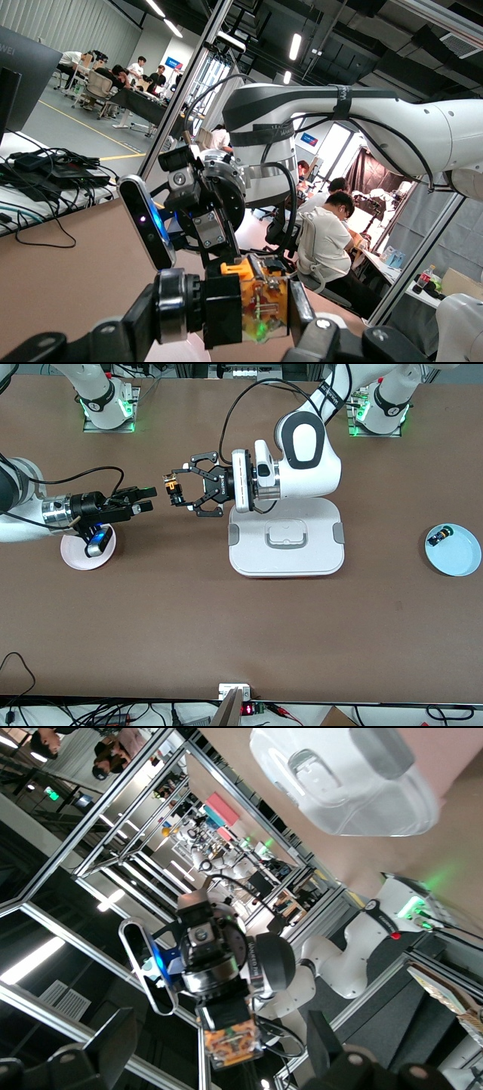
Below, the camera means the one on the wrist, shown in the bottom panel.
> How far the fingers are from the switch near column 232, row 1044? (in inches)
8.7 inches, roughly.
